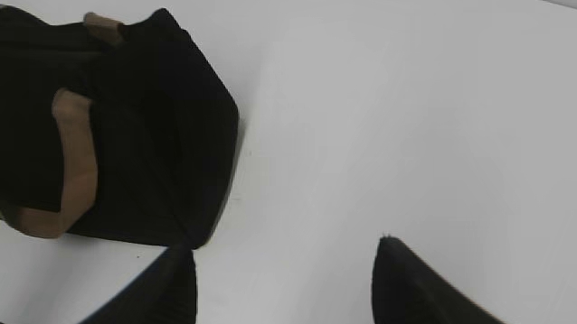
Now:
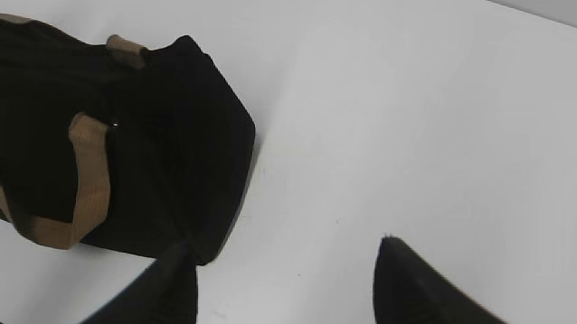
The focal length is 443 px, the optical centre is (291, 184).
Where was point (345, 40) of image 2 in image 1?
[321, 23]
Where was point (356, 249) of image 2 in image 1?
[345, 222]
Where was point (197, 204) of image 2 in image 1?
[185, 183]
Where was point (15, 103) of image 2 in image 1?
out of view
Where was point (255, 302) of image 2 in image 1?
[249, 281]
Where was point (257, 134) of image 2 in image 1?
[240, 119]
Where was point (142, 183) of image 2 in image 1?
[128, 160]
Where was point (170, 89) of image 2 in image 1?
[151, 64]
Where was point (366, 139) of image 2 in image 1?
[348, 116]
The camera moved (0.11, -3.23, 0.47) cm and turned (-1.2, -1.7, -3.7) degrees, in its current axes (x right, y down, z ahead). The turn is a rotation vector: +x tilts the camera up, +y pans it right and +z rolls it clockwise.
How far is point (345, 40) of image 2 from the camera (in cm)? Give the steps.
Match in image 1: (321, 23)
Lens distortion: small
Corrected for the turn = (321, 23) rotated by (1.2, 1.7, 3.7) degrees = (345, 15)
Shift in y = 15 − 40 = -25 px
Pixels from centre = 15 − 184 = -169 px
Depth = (focal length × move down − pixels from centre × move ahead) ÷ shift = (443 × (-3.23) − (-169) × 0.47) ÷ (-25) = (-1430.89 − (-79.43)) ÷ (-25) = -1351.46 ÷ (-25) = 54.1 cm
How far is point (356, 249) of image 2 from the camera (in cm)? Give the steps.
Match in image 1: (345, 222)
Lens distortion: small
Corrected for the turn = (345, 222) rotated by (1.2, 1.7, 3.7) degrees = (356, 217)
Shift in y = 217 − 249 = -32 px
Pixels from centre = 217 − 184 = 33 px
Depth = (focal length × move down − pixels from centre × move ahead) ÷ shift = (443 × (-3.23) − 33 × 0.47) ÷ (-32) = (-1430.89 − 15.51) ÷ (-32) = -1446.4 ÷ (-32) = 45.2 cm
